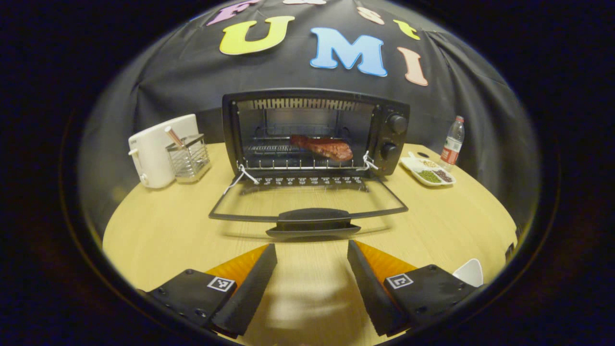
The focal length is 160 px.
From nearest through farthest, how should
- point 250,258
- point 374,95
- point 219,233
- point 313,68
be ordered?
point 250,258, point 219,233, point 374,95, point 313,68

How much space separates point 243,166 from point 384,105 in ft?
1.007

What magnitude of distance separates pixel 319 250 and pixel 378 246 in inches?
3.34

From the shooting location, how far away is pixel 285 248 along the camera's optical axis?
0.179 m

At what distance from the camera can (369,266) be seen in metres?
0.089

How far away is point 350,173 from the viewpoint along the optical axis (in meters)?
0.317

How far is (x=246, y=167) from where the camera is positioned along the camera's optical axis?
29.9 centimetres

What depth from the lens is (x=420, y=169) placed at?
1.179 ft

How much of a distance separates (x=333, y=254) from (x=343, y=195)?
0.458 ft

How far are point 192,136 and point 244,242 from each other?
1.211 ft

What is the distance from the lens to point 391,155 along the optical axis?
274 mm

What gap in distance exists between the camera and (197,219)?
0.694ft

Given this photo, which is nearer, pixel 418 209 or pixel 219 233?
pixel 219 233

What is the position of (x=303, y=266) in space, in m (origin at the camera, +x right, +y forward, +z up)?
(-0.004, 0.155, -0.122)

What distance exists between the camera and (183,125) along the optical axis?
319 mm

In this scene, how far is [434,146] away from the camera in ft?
2.207

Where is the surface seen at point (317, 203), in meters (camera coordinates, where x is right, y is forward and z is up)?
(0.018, 0.261, -0.054)

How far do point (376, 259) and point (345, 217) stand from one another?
0.266ft

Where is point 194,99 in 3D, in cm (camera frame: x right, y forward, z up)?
(-48.6, 44.0, 37.5)

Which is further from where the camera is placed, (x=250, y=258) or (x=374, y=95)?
(x=374, y=95)

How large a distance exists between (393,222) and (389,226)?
1.4cm

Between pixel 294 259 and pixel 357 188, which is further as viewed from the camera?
pixel 357 188

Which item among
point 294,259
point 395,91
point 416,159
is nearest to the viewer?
point 294,259
